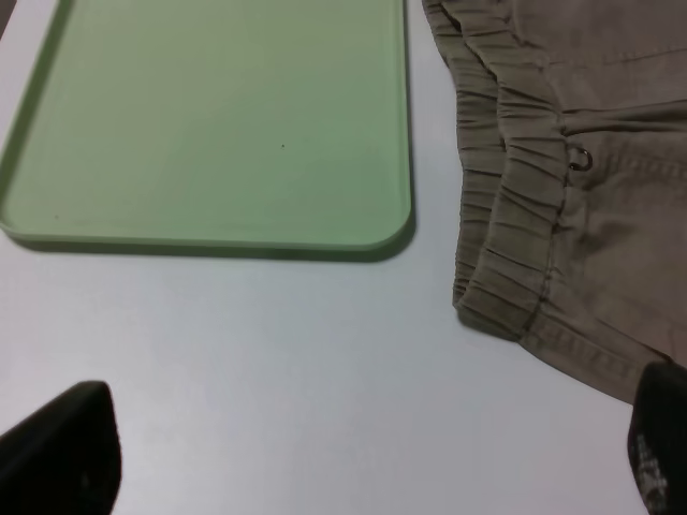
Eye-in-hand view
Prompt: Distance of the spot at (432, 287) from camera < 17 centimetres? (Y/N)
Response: N.

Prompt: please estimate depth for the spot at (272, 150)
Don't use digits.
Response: Forty-four centimetres.

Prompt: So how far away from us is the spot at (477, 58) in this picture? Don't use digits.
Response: Forty-seven centimetres.

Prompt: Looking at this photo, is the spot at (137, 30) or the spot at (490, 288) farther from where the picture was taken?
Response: The spot at (137, 30).

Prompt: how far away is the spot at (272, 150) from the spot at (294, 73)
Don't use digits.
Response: Seven centimetres.

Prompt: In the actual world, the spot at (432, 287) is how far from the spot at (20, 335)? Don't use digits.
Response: Twenty-four centimetres.

